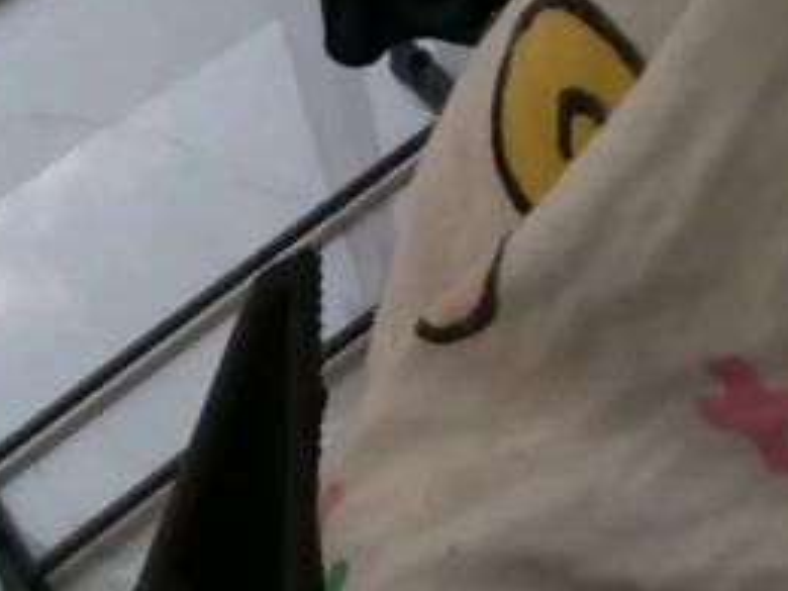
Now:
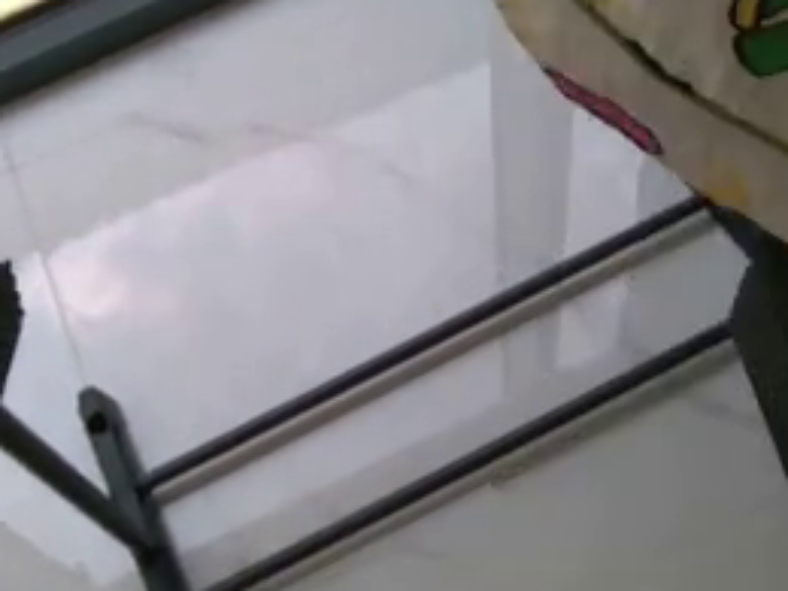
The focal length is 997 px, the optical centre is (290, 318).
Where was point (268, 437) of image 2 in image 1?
[85, 408]
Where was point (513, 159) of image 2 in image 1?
[278, 112]
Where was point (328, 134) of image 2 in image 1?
[106, 114]
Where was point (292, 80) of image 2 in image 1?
[66, 66]
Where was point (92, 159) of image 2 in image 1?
out of view
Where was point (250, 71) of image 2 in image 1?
[24, 62]
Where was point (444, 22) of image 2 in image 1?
out of view
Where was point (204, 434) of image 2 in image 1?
[26, 416]
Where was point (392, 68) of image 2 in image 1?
[158, 41]
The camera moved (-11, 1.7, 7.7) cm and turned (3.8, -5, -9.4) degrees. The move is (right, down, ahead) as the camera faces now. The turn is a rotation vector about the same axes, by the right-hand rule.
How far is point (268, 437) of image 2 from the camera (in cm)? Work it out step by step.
Same point in image 1: (85, 408)
Lens distortion: small
Corrected for the turn = (85, 408) rotated by (-3.8, 5, 9.4) degrees = (156, 446)
Disparity in x = 156 - 268 = -112 px
Pixels from centre = 156 - 290 = -134 px
Depth = (focal length × move right - pixels from centre × move ahead) / disparity = (997 × (-11) - (-134) × 7.7) / (-112) = (-10967 - (-1031.8)) / (-112) = -9935.2 / (-112) = 88.7 cm
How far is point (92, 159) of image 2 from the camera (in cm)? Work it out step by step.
Same point in image 1: out of view, so can't triangulate
Depth by eye ≈ 102.3 cm
